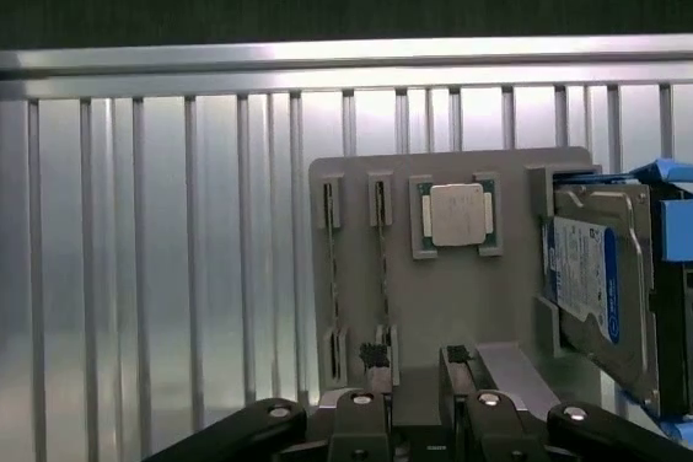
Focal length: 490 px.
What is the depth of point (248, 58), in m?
0.364
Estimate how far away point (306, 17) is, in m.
1.196
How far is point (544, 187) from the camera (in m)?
0.319
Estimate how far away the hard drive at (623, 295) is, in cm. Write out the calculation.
Physical size ≈ 10.1 cm
Endpoints: (618, 183), (628, 392)
Size in pixels = √((628 − 618)² + (392 − 183)²) = 209 px
Depth = focal length × physical size ÷ size in pixels = 490 × 10.1 ÷ 209 = 23.7 cm
